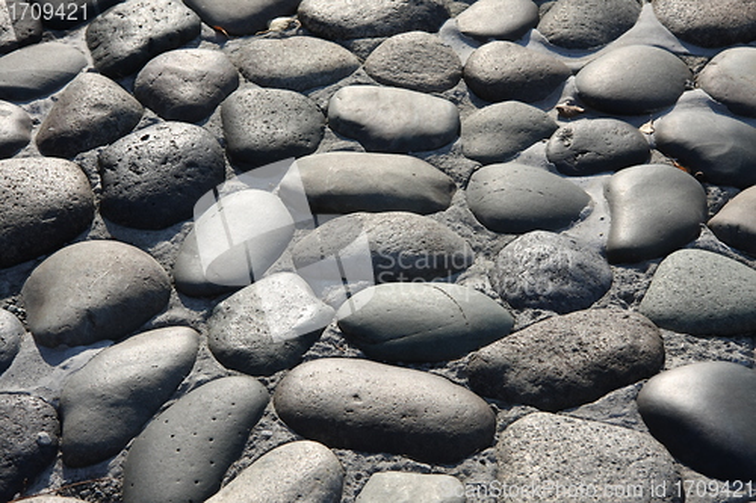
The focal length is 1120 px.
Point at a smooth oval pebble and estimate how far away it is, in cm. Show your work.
Position in the image: (383, 410)
Edge pixels: (275, 390), (493, 429)
Span in the image = sqrt((493 - 275)**2 + (429 - 390)**2) = 221 px
Real span ~ 19.5 cm
Depth = focal length * real span / span in the image = 1120 * 19.5 / 221 = 98.8 cm
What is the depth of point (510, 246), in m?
1.128
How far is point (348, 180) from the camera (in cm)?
117.6
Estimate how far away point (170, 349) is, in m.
1.046
